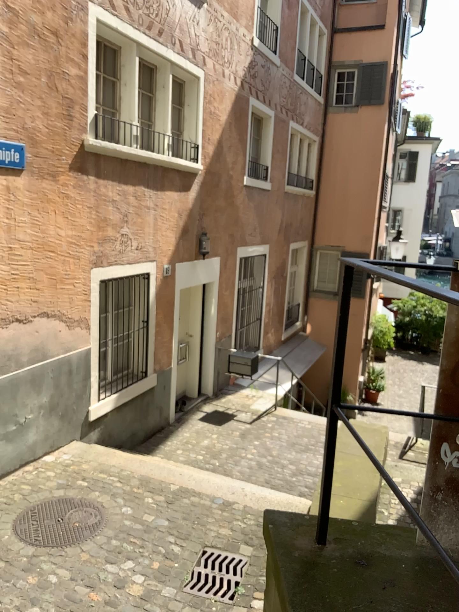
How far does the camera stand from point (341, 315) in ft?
4.98

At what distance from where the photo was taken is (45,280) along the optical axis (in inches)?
193

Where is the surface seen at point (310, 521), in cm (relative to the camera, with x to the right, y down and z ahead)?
(27, 73, 171)

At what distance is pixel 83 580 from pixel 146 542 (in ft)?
2.03

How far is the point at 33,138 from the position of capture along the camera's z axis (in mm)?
4535

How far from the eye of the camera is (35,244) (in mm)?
4738

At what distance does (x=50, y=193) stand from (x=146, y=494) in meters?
2.93

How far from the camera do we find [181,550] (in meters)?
3.87

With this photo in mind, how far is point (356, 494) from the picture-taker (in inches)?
159

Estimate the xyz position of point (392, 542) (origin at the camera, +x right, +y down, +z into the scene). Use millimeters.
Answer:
(520, 768, 1646)

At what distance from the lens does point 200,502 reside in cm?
455

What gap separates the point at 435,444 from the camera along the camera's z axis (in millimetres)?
1590

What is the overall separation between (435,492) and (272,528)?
0.53m

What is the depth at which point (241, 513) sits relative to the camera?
4.40m

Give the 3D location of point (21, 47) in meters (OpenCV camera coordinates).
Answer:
(-1.74, -2.13, 4.25)
